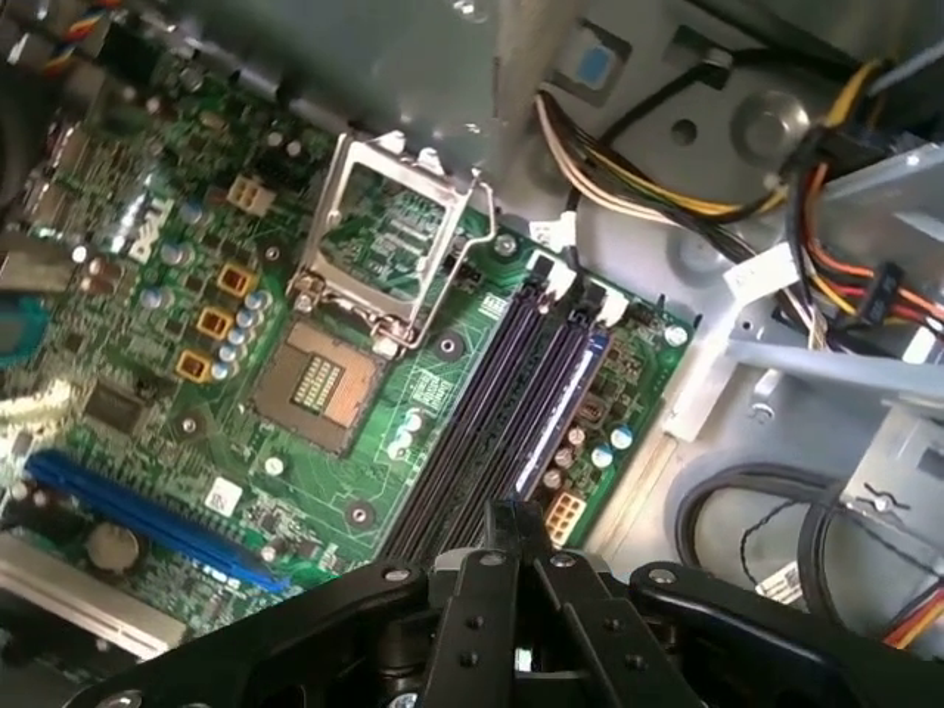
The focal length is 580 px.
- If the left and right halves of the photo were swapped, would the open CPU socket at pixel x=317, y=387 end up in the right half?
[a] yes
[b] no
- [a] yes
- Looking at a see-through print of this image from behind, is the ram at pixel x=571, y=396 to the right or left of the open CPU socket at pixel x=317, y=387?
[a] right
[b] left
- [b] left
